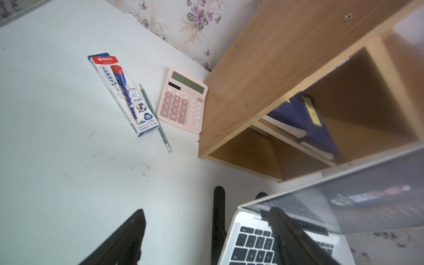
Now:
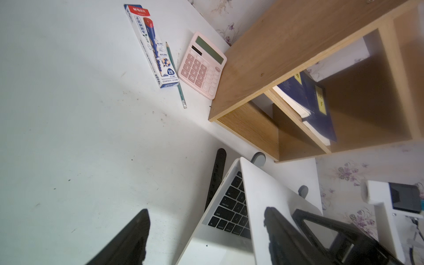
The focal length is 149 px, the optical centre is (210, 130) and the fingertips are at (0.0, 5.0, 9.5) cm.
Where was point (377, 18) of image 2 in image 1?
[361, 38]
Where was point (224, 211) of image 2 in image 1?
out of view
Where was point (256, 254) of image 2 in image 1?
out of view
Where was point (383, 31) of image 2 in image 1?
[371, 48]
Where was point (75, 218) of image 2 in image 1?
out of view
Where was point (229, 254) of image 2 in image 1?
out of view
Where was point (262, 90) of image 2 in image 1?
[250, 122]
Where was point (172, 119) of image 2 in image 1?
[156, 169]
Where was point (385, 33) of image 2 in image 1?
[373, 49]
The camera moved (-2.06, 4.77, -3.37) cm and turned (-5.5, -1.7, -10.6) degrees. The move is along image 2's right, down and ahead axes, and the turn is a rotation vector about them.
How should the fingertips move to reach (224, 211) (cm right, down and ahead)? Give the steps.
In image 1: out of view, so can't triangulate
Depth ≈ 26.2 cm
Right of the camera ≈ 2.6 cm
Down from the camera ≈ 13.3 cm
Offset = (right, down, depth) - fingertips = (2.6, 13.3, 26.2) - (0.0, 5.0, 9.5) = (2.6, 8.3, 16.7) cm
Would closing now pinch that exact spot? no
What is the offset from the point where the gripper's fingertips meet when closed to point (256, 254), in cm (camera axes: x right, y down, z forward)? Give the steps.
In image 1: out of view, so can't triangulate
Depth ≈ 15.7 cm
Right of the camera ≈ 4.9 cm
Down from the camera ≈ 12.3 cm
Offset = (right, down, depth) - fingertips = (4.9, 12.3, 15.7) - (0.0, 5.0, 9.5) = (4.9, 7.3, 6.2) cm
Would closing now pinch that exact spot? no
